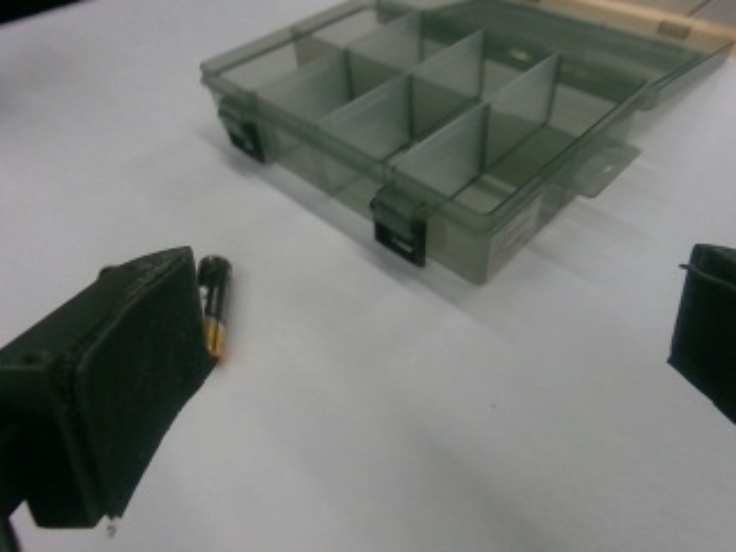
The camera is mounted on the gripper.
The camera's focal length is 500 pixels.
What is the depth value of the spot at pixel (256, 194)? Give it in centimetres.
Its depth is about 26.2 cm.
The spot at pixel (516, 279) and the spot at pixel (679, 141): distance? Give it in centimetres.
It comes to 13.7 cm.
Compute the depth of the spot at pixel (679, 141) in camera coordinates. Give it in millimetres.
255 mm from the camera.
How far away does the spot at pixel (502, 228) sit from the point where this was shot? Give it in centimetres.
The spot at pixel (502, 228) sits about 18.4 cm away.
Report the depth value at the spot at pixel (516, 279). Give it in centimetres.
Its depth is about 20.4 cm.
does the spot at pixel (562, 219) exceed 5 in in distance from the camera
yes
